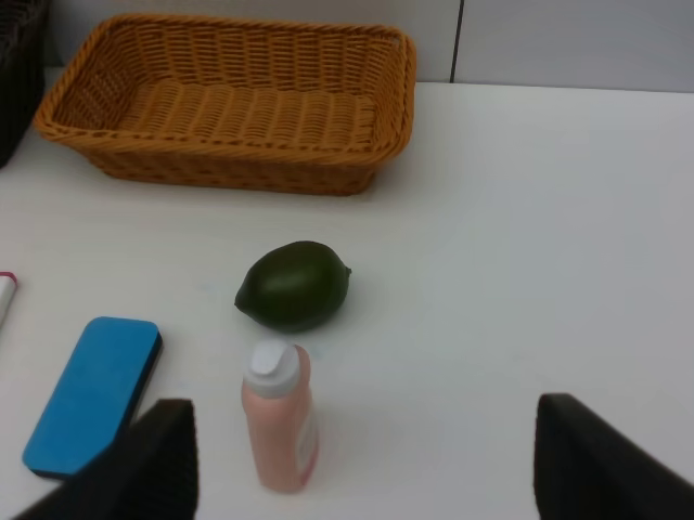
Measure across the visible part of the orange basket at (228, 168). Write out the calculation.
True size ≈ 29.1 cm
Opposite edges: (46, 94), (413, 113)
Size in the image = √((413 − 46)² + (113 − 94)²) = 367 px
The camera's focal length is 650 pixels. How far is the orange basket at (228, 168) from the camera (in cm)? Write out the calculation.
Depth = focal length × true size / size in the image = 650 × 29.1 / 367 = 51.5 cm
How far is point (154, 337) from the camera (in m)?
0.427
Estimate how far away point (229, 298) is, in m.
0.468
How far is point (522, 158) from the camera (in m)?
0.564
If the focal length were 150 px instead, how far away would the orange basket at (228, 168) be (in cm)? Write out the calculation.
Depth = focal length × true size / size in the image = 150 × 29.1 / 367 = 11.9 cm
